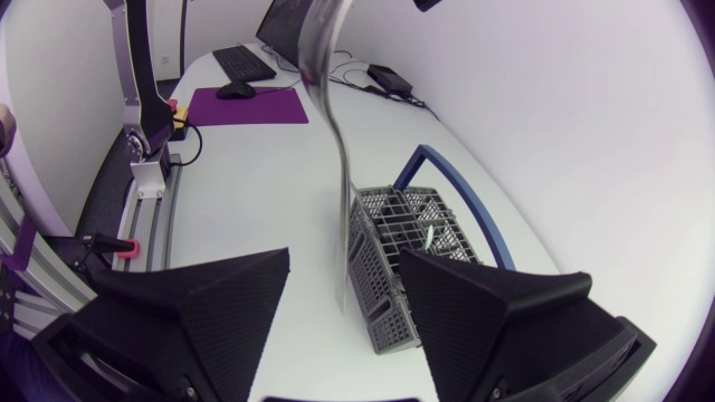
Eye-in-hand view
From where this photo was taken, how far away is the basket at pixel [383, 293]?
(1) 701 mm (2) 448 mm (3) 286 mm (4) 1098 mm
3
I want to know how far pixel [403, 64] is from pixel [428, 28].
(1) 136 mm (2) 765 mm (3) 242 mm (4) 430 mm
3
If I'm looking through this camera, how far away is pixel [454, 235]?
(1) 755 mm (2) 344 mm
2
